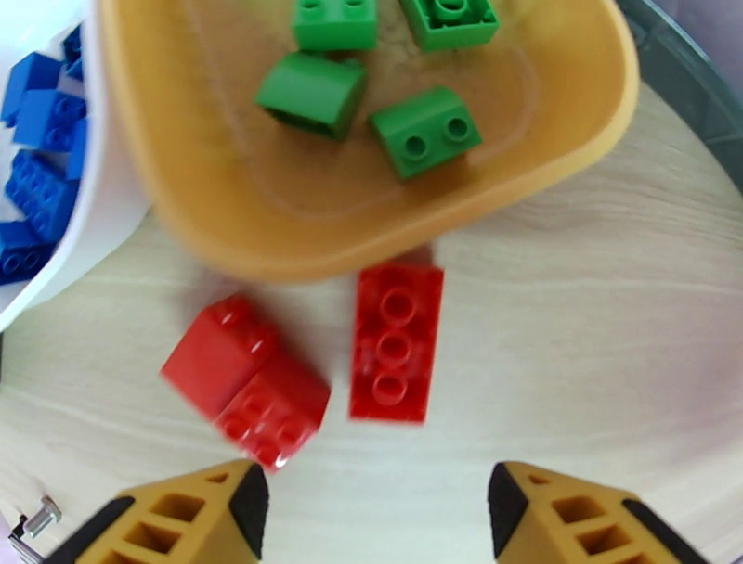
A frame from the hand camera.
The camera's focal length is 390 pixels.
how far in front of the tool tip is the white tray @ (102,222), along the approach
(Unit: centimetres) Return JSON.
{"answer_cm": 5.0}
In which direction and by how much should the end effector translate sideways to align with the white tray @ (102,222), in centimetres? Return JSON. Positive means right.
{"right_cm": -9.7}
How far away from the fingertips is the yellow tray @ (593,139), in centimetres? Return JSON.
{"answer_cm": 10.9}
